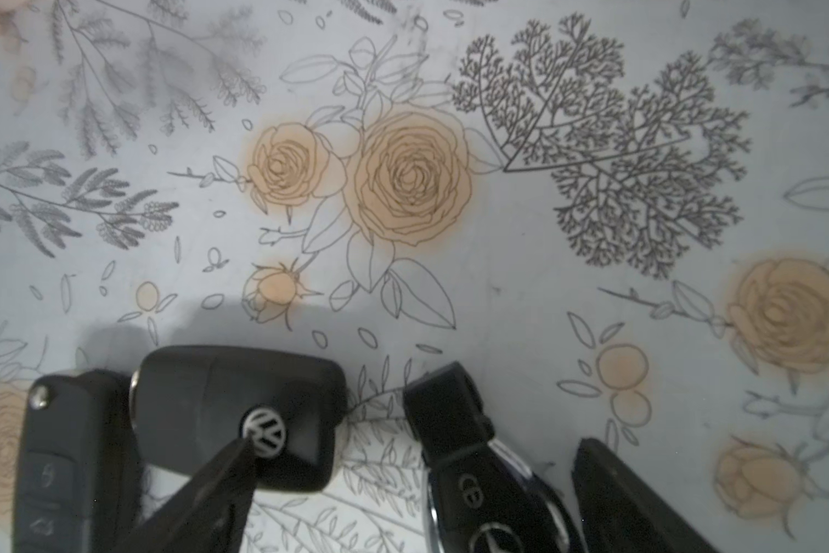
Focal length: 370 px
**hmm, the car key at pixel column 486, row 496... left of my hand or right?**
Right.

